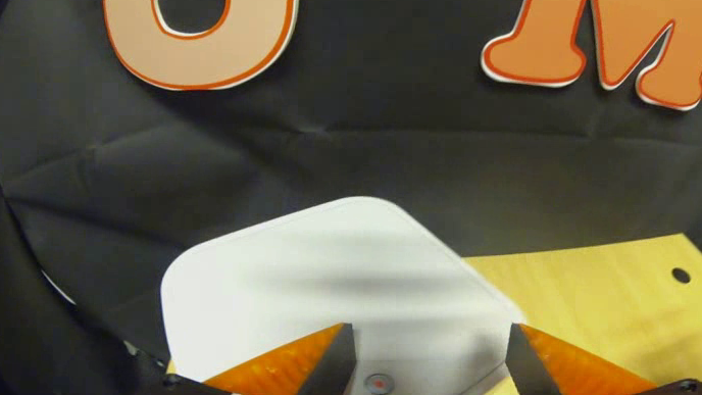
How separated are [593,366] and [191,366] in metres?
0.217

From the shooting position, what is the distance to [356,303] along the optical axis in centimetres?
20.9

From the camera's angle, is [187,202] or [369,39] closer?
[369,39]

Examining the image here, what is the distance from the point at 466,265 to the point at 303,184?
25.8 cm

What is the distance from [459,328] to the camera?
0.183 metres

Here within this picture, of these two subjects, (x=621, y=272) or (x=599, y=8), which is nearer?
(x=599, y=8)

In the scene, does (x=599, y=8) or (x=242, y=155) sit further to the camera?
(x=242, y=155)

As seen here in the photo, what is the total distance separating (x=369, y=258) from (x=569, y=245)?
512mm

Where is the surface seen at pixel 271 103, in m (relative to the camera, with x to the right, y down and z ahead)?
(-0.090, -0.113, 0.336)

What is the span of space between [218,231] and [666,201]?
2.784 feet

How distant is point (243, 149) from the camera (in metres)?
0.391

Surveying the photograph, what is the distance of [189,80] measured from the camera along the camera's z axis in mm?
313

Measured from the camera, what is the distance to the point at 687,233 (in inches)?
20.38

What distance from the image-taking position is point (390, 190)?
42.3 centimetres

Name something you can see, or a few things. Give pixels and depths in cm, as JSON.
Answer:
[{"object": "white bin lid", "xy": [316, 286], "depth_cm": 22.4}, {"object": "wooden table", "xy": [592, 301], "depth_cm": 45.4}]

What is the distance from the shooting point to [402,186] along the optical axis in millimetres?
416

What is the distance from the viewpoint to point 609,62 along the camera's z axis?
0.814 ft

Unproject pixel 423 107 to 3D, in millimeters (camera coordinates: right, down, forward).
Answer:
(74, -108, 328)
